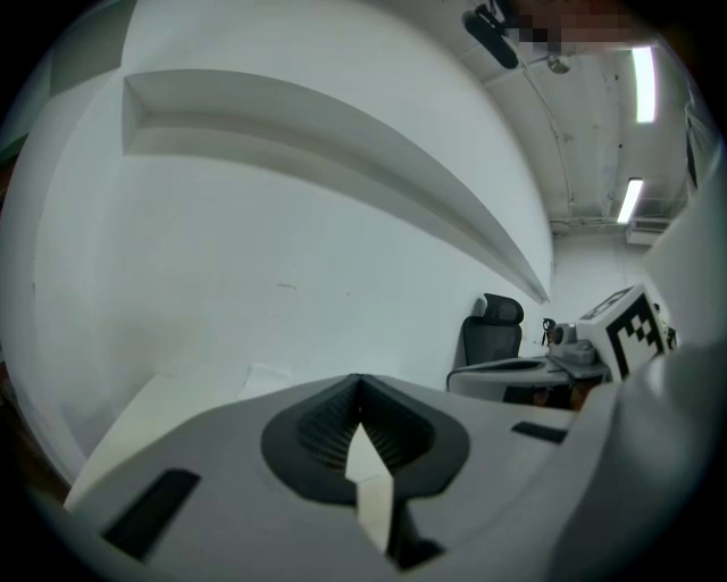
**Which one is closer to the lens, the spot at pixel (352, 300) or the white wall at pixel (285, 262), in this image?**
white wall at pixel (285, 262)

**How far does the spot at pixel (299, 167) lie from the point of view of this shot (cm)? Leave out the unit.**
38.4

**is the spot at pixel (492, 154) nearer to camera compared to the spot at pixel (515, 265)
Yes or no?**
yes

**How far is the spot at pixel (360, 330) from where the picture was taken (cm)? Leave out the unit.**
51.9

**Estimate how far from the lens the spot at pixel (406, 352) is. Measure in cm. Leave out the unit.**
62.6

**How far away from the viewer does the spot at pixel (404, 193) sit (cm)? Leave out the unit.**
55.7

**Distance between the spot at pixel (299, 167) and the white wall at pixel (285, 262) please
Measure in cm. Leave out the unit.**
25.9

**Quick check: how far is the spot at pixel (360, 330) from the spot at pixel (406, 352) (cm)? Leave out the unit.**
23.4

